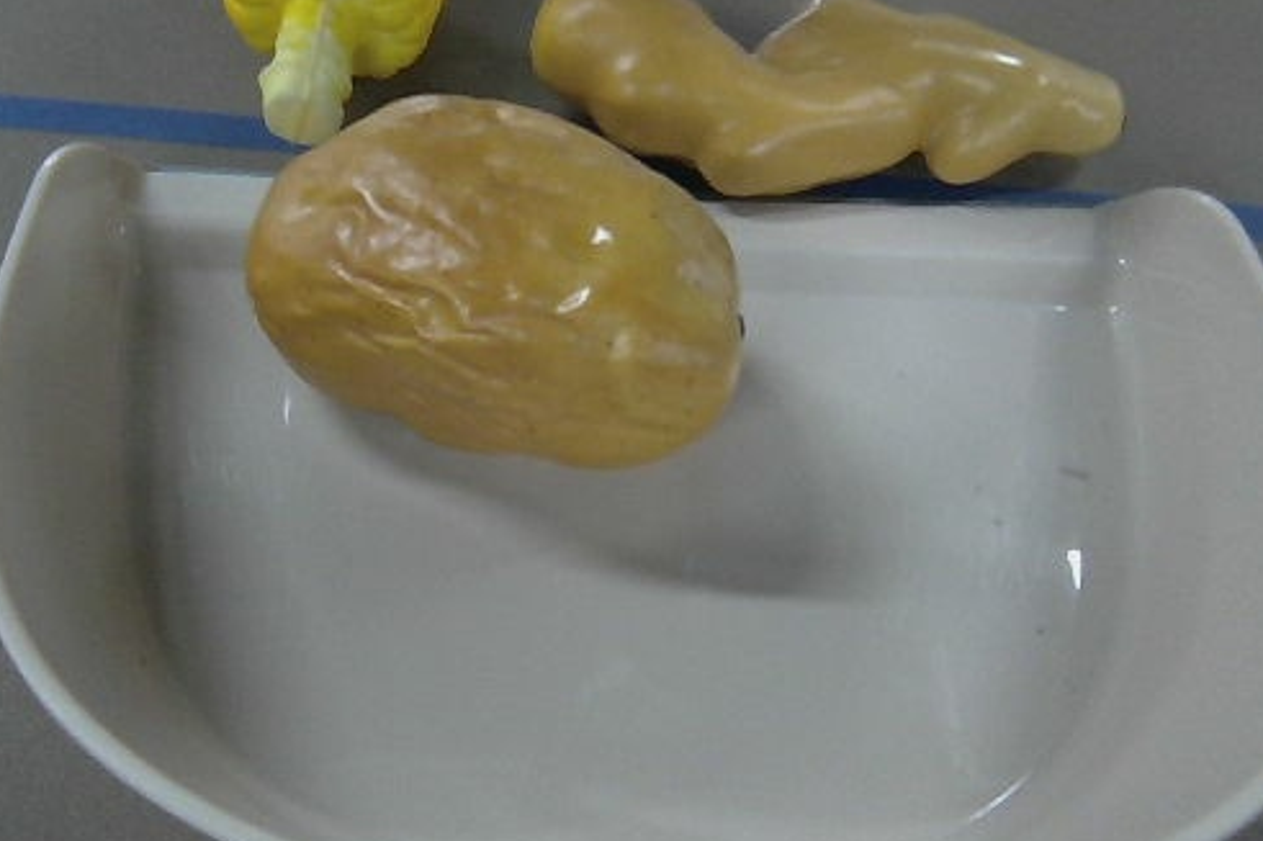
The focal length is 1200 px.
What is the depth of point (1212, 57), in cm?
30.1
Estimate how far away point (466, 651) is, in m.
0.221
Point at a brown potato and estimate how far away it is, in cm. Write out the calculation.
Location: (474, 271)
Edges: (251, 242), (735, 311)
Size in the image = √((735 - 251)² + (311 - 242)²) = 489 px
Real size ≈ 8.6 cm
Depth = focal length · real size / size in the image = 1200 · 8.6 / 489 = 21.1 cm
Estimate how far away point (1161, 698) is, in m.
0.210
